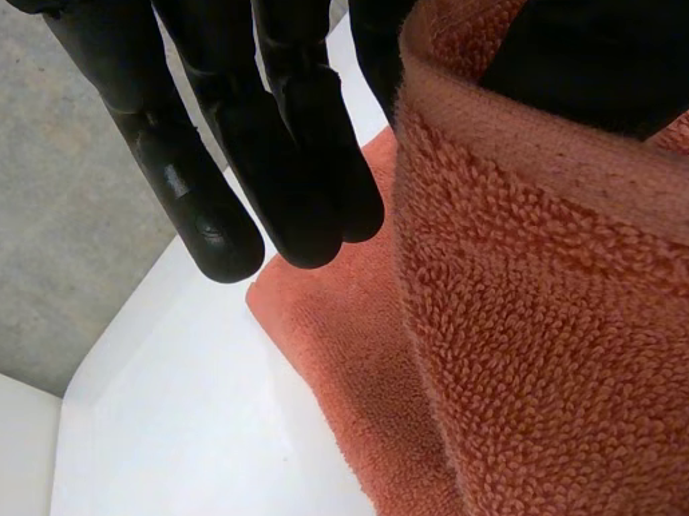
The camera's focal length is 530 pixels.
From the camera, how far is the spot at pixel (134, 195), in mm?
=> 606 mm
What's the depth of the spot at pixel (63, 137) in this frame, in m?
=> 0.563 m
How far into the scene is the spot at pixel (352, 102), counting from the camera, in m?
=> 0.439 m
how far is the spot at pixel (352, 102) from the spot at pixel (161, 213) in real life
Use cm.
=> 29.6 cm
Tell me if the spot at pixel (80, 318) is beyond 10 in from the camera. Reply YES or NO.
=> YES
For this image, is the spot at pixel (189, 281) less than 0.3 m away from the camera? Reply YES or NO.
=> NO
